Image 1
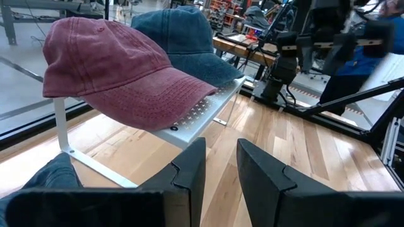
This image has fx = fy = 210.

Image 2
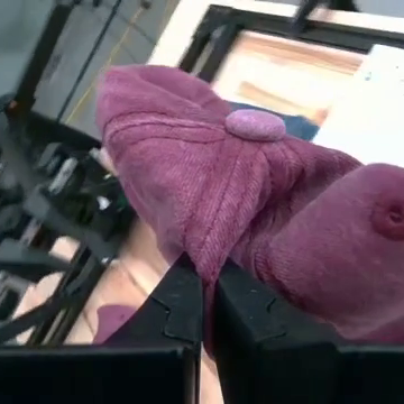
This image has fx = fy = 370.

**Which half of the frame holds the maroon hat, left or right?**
right

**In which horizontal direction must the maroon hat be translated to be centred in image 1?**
right

